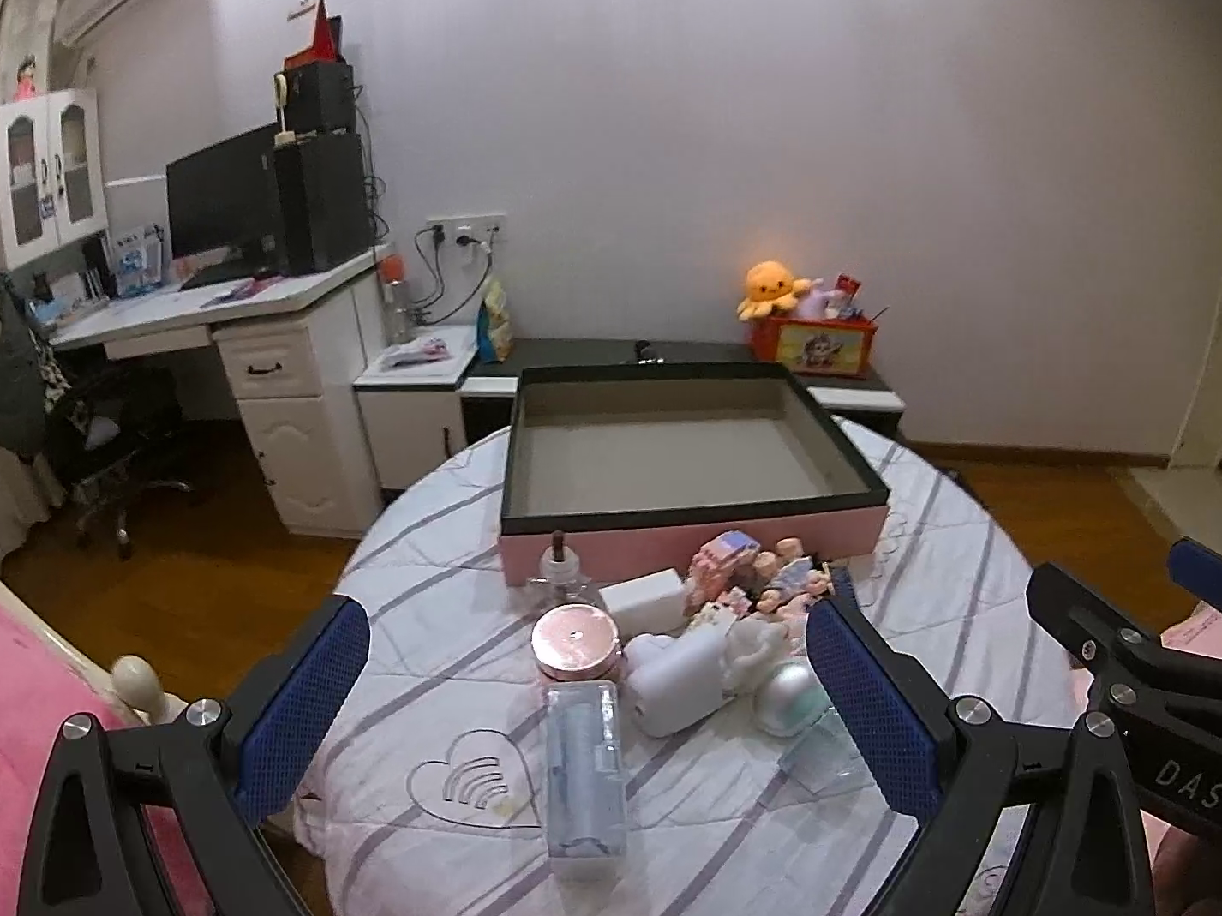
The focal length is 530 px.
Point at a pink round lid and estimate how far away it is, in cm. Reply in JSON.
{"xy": [574, 638], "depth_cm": 26.0}
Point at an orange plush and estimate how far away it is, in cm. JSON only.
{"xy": [769, 286], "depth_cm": 129.5}
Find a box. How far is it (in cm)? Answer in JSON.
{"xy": [835, 348], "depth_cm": 131.2}
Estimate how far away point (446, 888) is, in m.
0.18
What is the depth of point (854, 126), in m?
1.16
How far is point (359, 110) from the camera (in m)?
1.24
